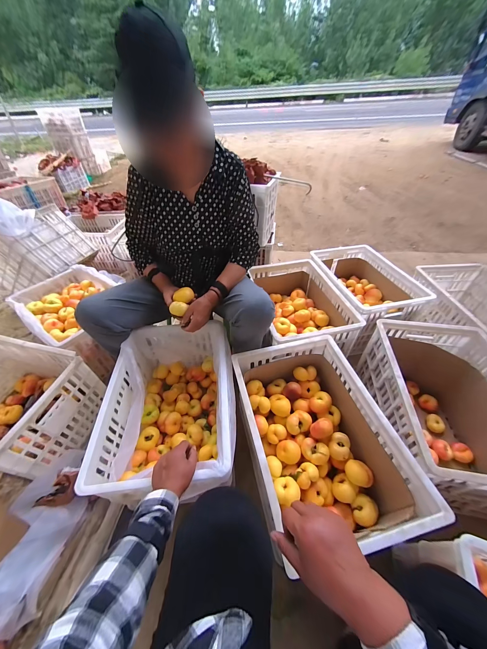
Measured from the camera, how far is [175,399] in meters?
0.88

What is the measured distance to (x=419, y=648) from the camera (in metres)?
0.22

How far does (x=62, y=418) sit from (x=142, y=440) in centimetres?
26.1

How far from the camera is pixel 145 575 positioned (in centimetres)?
34.6

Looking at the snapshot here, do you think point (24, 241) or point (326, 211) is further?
point (326, 211)

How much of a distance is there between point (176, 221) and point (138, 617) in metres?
0.86

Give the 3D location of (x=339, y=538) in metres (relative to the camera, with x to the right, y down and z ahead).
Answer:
(0.120, 0.268, 0.288)

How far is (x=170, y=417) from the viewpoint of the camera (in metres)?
0.82

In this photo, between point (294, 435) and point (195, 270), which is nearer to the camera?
point (294, 435)

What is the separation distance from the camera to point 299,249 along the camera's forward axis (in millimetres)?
1835

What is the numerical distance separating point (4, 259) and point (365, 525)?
178.4cm

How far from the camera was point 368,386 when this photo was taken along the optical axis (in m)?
0.86

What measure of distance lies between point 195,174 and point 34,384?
3.349 feet

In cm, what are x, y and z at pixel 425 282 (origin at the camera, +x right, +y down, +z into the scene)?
(82.3, -18.8, 104.0)

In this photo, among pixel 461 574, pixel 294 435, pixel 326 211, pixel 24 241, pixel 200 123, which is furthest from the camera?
pixel 326 211

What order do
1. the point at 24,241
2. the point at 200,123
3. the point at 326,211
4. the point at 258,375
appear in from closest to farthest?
the point at 200,123 → the point at 258,375 → the point at 24,241 → the point at 326,211

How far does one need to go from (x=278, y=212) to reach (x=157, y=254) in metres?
1.91

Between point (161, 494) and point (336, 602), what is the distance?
1.058 feet

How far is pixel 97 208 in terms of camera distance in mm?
1676

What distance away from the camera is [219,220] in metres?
0.77

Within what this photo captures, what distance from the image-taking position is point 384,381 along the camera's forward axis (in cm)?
75.6

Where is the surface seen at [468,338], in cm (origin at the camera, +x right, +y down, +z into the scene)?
(78.1, 5.0, 79.6)
